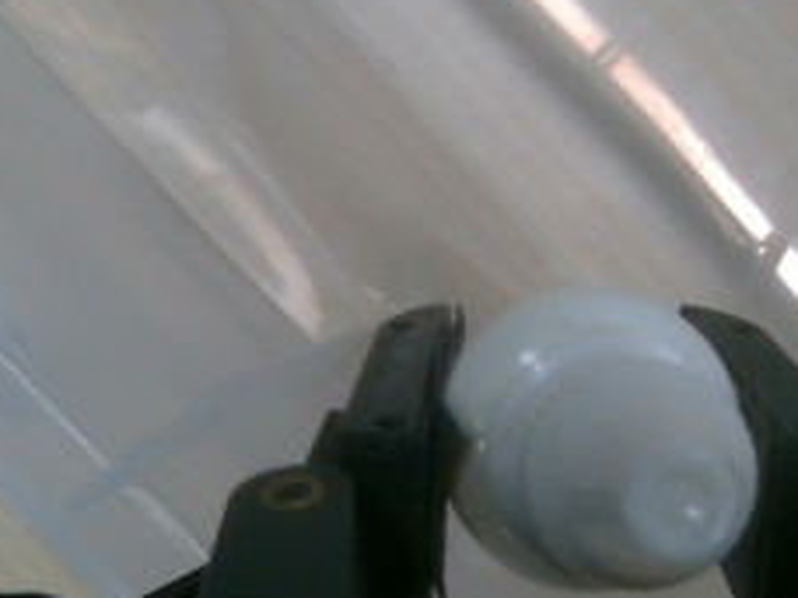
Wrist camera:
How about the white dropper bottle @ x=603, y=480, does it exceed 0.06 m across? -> Nope
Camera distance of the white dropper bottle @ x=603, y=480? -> Roughly 7.0 cm from the viewpoint.
